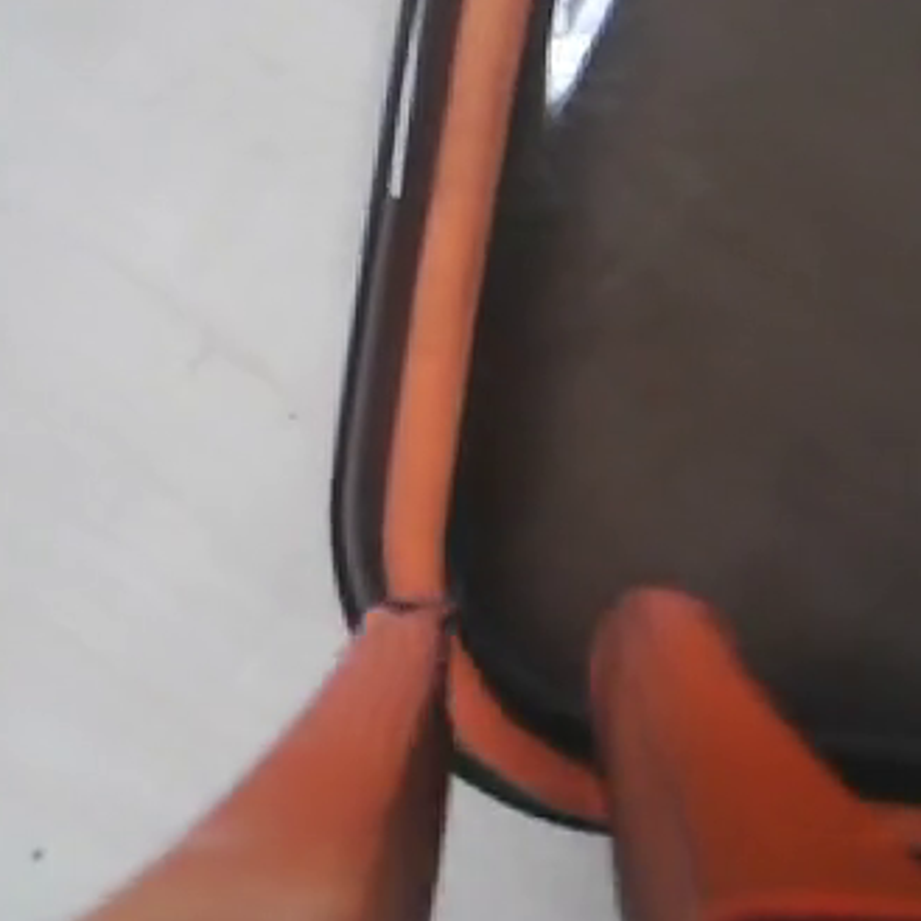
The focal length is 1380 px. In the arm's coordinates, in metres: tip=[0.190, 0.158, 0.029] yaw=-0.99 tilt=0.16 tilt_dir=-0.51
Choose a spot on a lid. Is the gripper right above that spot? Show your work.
Lid: at (911, 222)
Spot straight below the gripper: (481, 506)
Error right in the image: about 0.051 m
Error up in the image: about 0.032 m
Image right, in the arm's axes = (cos(yaw), sin(yaw)) = (cos(-0.99), sin(-0.99)) = (0.549, -0.836)
Image up, in the arm's axes = (-sin(yaw), cos(yaw)) = (0.836, 0.549)
Move = error right * image right + error up * image up = 0.051 * (0.549, -0.836) + 0.032 * (0.836, 0.549) = (0.055, -0.025) m
New position = tip + move = (0.190, 0.158) + (0.055, -0.025) = (0.245, 0.133) m
Length of the move = sqrt(0.055^2 + (-0.025)^2) = 0.060 m
Lined up (within 0.02 m)? 0.060 >= 0.02, so no
